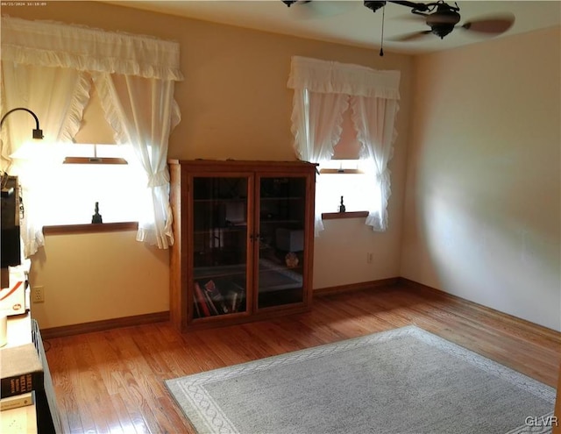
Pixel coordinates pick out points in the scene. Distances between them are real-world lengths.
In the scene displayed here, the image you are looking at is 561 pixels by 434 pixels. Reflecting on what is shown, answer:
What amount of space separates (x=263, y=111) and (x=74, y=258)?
197 cm

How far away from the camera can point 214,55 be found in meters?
3.66

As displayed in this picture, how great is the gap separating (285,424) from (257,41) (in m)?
3.00

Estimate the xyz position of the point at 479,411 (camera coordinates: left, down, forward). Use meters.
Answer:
(-1.12, 1.10, 2.50)

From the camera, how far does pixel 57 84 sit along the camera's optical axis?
312 cm

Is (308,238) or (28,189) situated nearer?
(28,189)

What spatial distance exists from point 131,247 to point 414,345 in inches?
91.9

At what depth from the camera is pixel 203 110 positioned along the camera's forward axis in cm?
368

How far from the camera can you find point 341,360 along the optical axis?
3090 mm

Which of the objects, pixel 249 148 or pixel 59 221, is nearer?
pixel 59 221

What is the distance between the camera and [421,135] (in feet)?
15.3

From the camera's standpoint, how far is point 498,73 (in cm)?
389

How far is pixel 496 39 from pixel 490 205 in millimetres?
1454

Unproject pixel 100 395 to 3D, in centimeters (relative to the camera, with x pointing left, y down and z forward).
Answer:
(105, 105, 260)

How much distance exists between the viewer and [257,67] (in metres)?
3.85

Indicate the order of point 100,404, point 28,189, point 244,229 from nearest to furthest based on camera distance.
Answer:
point 100,404
point 28,189
point 244,229

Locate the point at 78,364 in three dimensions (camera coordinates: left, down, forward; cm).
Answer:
(135, 98, 296)

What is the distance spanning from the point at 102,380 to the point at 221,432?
0.96 m

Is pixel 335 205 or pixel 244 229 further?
pixel 335 205

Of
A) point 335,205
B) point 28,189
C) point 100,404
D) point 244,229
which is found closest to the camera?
point 100,404

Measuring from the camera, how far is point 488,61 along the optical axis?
3.95 m

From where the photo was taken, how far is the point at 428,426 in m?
2.35

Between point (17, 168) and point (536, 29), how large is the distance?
13.4ft
